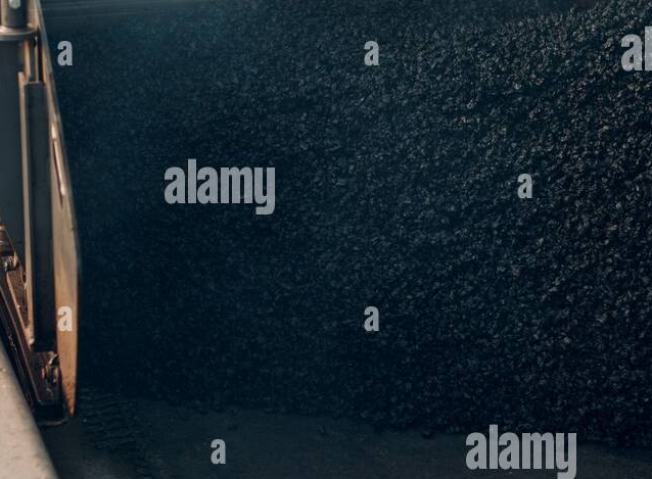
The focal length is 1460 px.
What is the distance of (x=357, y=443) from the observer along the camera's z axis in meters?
3.34

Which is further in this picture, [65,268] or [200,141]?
[200,141]

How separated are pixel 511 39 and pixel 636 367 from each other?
3.09 ft

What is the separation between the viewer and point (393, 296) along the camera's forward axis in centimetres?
351

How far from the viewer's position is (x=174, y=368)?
139 inches

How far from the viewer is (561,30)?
150 inches

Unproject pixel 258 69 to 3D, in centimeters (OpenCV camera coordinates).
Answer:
(-18, -45, 391)

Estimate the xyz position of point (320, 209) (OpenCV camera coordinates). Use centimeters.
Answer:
(-1, -7, 365)

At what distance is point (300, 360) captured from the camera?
3.50 metres

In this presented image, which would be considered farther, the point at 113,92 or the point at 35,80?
the point at 113,92

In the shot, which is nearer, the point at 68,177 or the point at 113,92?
the point at 68,177

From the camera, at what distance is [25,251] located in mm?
3199

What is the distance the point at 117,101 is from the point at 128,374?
0.80 m

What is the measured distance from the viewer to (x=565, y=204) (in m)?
3.56

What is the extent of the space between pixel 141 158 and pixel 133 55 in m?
0.41

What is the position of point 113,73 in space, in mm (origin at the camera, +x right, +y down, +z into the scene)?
(-582, -458, 3994)

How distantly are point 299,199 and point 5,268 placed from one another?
75cm

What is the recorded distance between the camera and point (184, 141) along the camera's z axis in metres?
3.79

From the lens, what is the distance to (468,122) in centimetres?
368

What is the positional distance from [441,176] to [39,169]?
105 cm

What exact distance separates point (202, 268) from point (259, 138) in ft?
1.22
